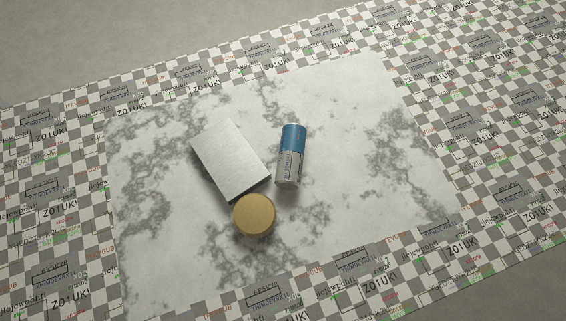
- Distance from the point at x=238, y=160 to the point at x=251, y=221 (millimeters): 133 millimeters
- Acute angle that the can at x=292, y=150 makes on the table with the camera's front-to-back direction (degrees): 7 degrees
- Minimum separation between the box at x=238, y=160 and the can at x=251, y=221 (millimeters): 8 millimeters
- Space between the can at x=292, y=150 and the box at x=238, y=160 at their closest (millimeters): 9 millimeters
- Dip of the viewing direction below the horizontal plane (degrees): 68 degrees
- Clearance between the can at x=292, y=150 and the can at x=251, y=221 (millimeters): 31 millimeters
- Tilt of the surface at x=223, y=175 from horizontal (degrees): 0 degrees
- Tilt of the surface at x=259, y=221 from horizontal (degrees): 0 degrees
